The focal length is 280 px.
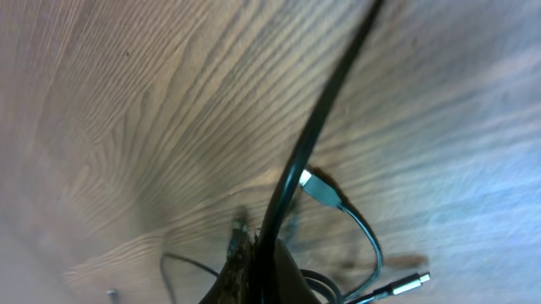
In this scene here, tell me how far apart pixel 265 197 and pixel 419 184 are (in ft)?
0.397

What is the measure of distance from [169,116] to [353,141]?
0.541 ft

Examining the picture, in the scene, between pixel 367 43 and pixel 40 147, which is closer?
pixel 367 43

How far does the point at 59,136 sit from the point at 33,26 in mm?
138

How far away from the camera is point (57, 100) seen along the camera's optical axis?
0.326 metres

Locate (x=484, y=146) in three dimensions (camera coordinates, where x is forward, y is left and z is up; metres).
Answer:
(0.151, -0.121, 0.002)

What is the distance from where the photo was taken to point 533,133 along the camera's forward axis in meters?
0.139

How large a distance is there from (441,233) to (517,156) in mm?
67

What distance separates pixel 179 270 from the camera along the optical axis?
367 mm

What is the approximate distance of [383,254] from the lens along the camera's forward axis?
21.1 centimetres

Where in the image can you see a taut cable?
(314, 127)

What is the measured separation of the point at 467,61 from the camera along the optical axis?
0.139 m

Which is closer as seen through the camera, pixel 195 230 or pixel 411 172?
pixel 411 172

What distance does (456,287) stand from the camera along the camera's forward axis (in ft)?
0.642

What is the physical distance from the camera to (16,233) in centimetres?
65.5

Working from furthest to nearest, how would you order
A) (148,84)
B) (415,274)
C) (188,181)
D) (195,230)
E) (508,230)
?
(195,230) > (188,181) > (148,84) > (415,274) > (508,230)

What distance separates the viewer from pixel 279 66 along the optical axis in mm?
185

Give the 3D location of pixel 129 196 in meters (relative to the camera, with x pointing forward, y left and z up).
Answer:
(0.344, 0.174, -0.058)
